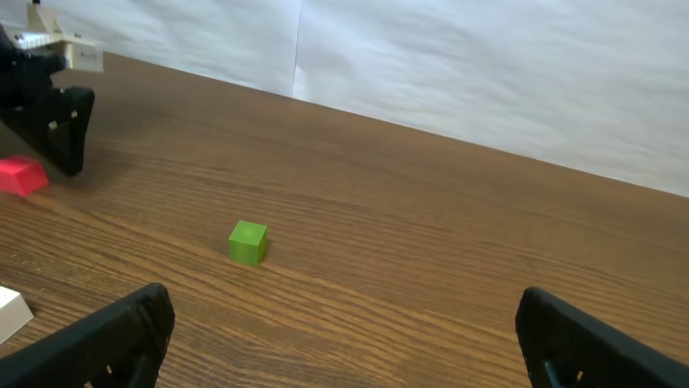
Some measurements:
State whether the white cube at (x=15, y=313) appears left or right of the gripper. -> Left.
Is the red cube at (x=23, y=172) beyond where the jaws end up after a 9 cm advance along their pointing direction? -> Yes.
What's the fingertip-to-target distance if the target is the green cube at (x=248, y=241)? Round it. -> 22 cm.
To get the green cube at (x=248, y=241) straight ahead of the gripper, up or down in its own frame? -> Down.
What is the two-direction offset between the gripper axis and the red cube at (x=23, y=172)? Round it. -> 31 cm left / 6 cm down.
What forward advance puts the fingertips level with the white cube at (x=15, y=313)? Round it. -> 9 cm.
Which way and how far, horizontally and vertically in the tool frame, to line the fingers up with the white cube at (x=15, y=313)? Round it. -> 21 cm left / 10 cm down.
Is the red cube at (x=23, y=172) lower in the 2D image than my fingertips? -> No.
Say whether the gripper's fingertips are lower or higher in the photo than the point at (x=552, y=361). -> Higher.
